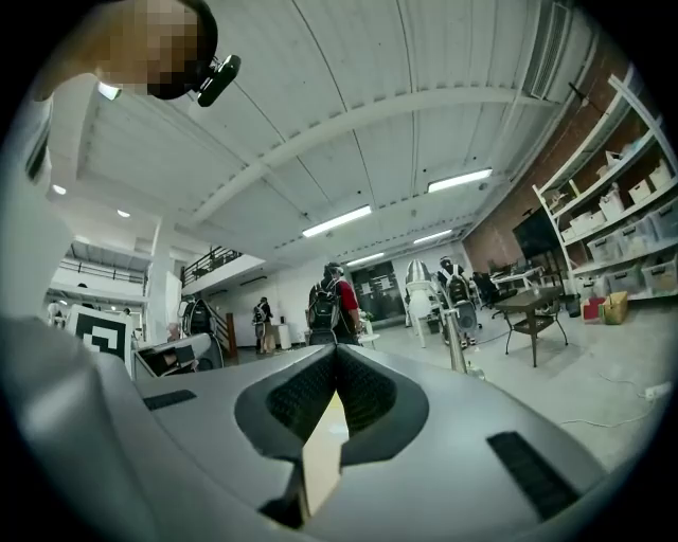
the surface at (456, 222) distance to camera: 425.9 centimetres
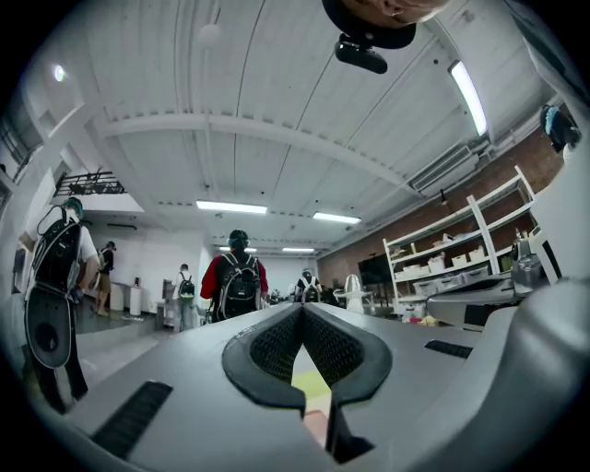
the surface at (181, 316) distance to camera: 222.8 centimetres
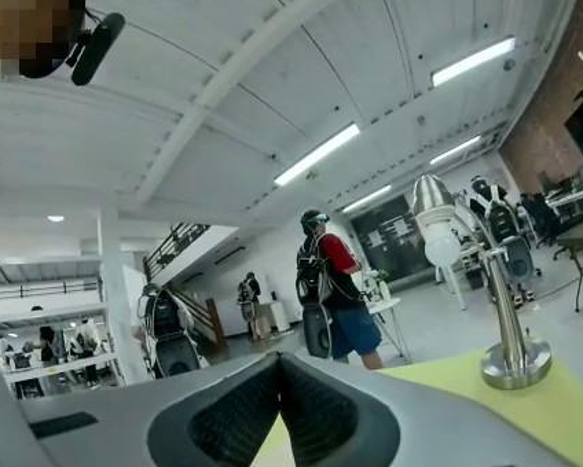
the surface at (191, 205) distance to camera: 315.3 centimetres
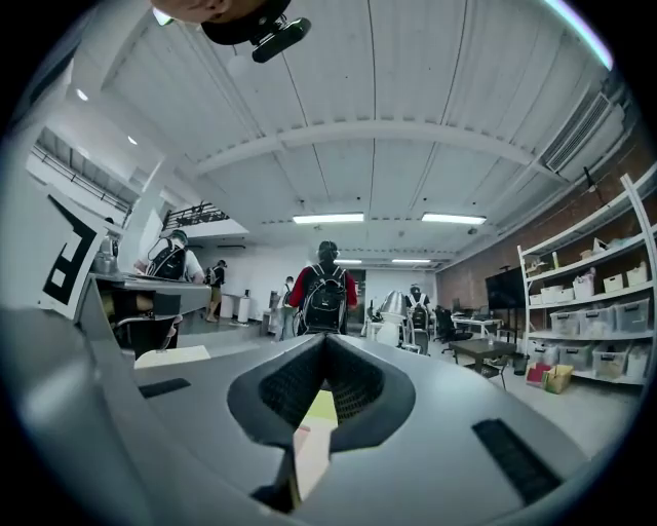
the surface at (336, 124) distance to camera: 134.0 centimetres
